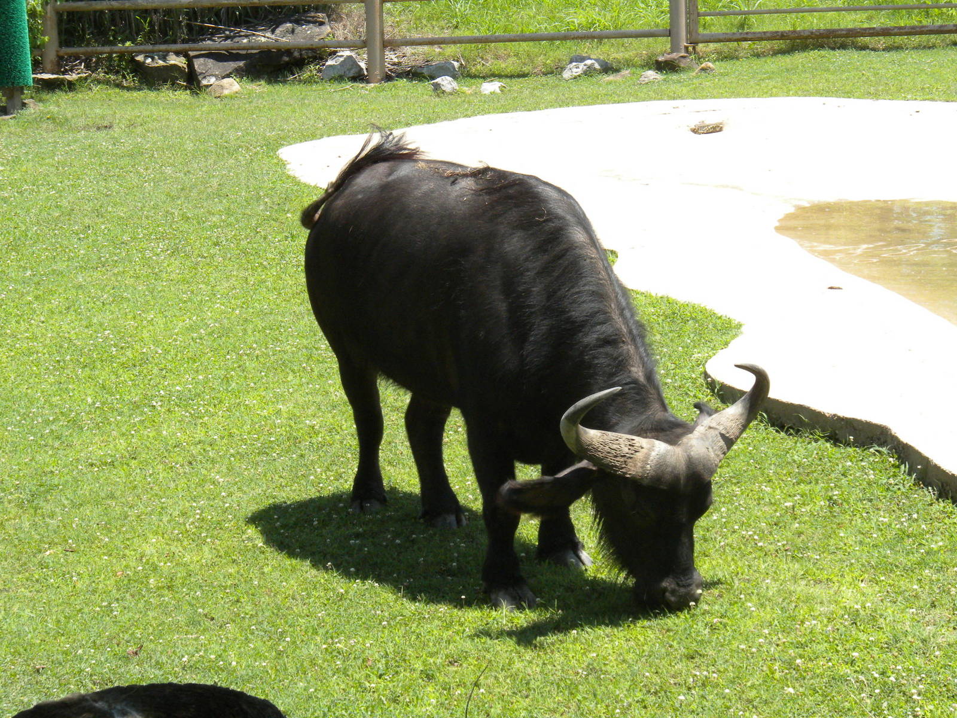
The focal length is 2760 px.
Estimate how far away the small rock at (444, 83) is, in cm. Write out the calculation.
Endpoints: (430, 83), (458, 85)
Physical span ≈ 23.1 cm
Apparent span = √((458 - 430)² + (85 - 83)²) = 28 px
Distance = focal length × physical span / apparent span = 2760 × 23.1 / 28 = 2277.0 cm
